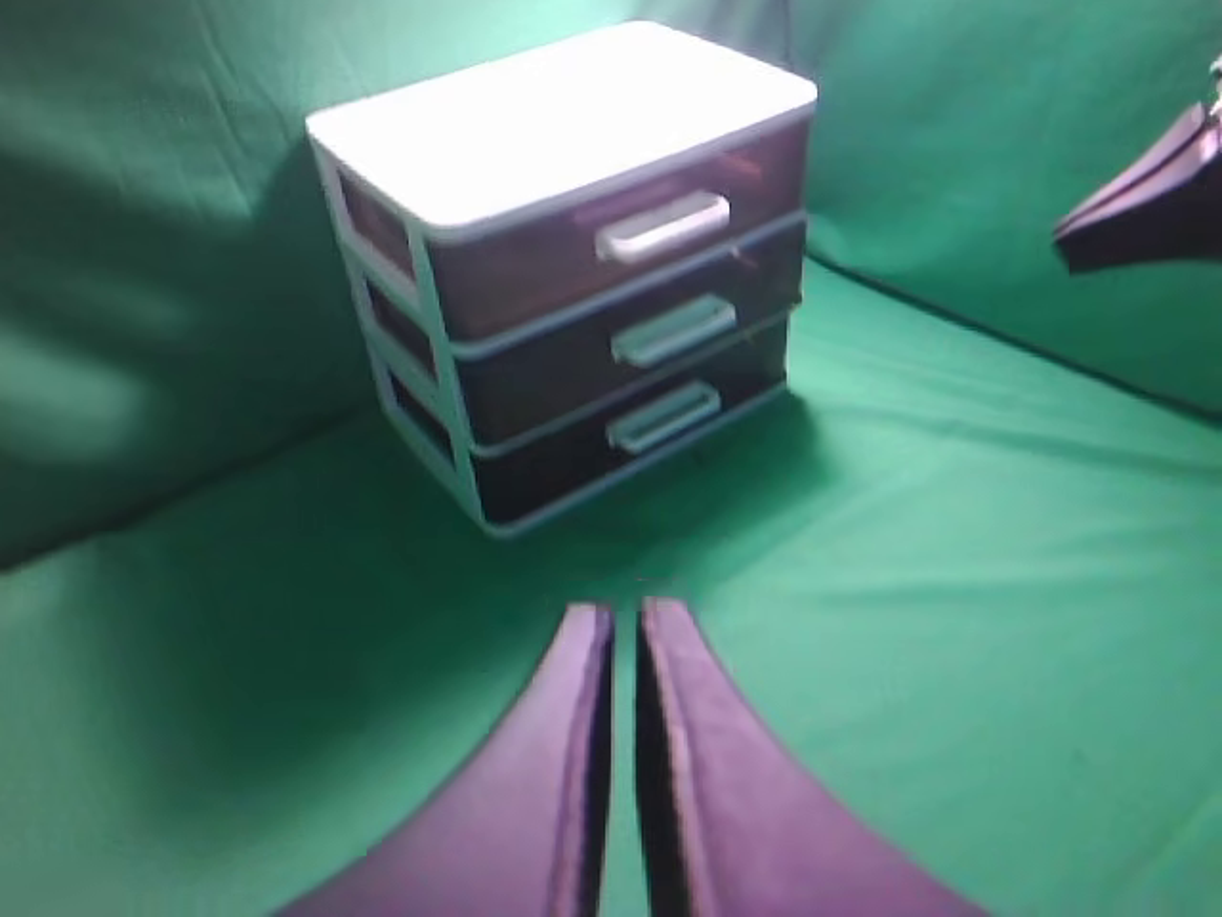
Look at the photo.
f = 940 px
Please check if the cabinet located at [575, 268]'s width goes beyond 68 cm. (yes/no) no
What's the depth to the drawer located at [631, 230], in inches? I'd say 26.3 in.
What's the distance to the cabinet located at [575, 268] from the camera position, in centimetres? 67.0 cm, roughly.
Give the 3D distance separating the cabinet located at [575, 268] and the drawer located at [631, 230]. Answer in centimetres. Around 4.8 cm.
